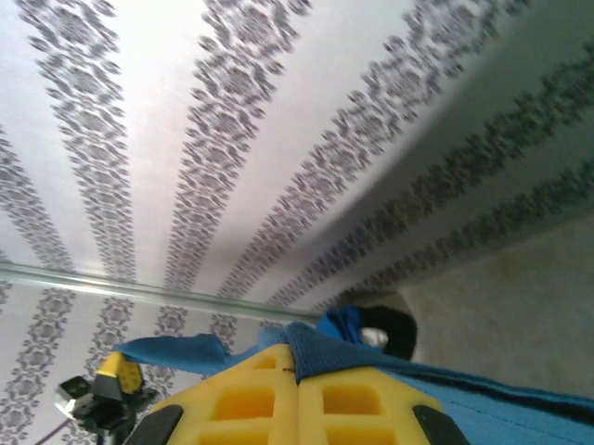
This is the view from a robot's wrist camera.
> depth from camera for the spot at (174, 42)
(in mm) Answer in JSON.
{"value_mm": 292}
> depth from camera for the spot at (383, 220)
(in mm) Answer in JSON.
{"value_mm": 539}
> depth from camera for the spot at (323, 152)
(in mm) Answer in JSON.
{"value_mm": 406}
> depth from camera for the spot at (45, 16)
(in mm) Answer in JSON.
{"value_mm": 280}
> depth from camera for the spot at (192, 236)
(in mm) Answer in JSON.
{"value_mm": 644}
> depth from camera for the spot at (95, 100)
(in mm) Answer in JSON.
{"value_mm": 359}
